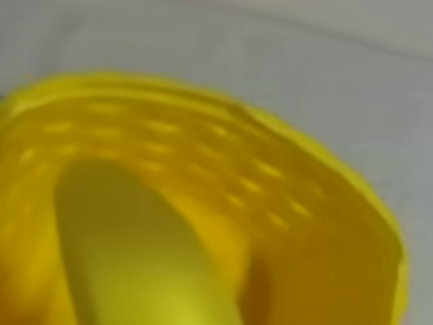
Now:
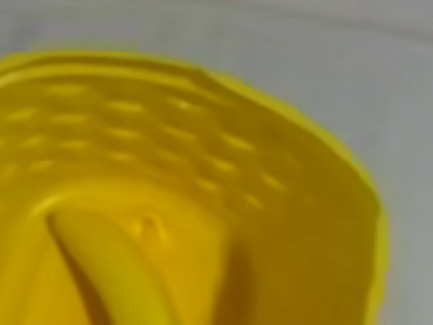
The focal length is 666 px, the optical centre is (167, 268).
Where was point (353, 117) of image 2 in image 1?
[386, 142]
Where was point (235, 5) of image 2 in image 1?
[282, 13]
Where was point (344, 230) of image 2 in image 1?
[364, 276]
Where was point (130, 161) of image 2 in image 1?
[160, 171]
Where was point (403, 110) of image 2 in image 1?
out of view
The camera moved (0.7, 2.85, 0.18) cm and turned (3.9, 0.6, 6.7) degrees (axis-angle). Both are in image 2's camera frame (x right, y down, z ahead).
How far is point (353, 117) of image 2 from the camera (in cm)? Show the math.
Match in image 1: (386, 142)
Lens distortion: too large to triangulate
Depth ≈ 40.2 cm
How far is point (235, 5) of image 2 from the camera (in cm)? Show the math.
Match in image 1: (282, 13)
Lens distortion: too large to triangulate
Depth ≈ 40.7 cm
